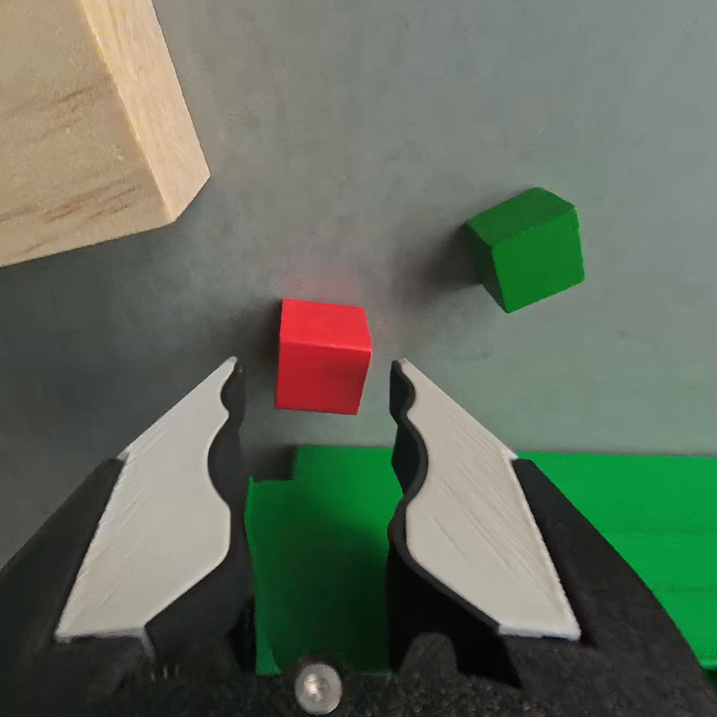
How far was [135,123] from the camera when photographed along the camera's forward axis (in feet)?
0.290

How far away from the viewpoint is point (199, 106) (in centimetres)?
12.9

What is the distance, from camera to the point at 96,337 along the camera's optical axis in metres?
0.160

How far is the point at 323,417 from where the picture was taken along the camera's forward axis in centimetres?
19.3

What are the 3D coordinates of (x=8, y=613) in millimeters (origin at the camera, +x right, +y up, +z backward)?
(-51, -37, -55)

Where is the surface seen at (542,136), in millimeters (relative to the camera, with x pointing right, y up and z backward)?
(54, 65, -146)

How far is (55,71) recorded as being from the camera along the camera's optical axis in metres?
0.081

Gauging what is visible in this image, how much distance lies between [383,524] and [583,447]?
118 millimetres

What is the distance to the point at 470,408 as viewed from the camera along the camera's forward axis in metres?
0.199

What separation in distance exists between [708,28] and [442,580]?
16.2 centimetres

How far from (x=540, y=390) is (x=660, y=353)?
0.159ft

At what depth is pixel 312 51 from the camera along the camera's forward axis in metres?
0.127

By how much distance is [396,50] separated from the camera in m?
0.130

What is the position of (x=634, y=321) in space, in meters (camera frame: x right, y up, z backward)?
(0.107, 0.012, -0.184)

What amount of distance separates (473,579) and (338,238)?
117mm

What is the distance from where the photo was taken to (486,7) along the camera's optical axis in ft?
0.419
